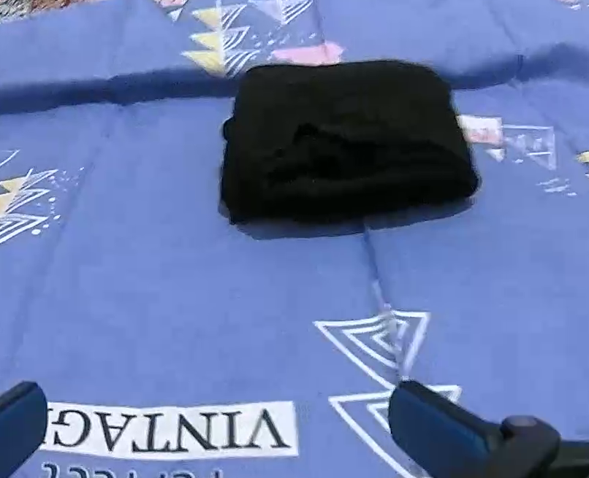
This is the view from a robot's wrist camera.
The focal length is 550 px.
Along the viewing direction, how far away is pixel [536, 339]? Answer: 33.4 centimeters.
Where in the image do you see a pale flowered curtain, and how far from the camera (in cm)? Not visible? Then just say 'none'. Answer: none
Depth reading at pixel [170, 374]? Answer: 32.0 centimeters.
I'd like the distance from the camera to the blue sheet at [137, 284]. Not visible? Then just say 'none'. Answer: 38.1 centimeters.
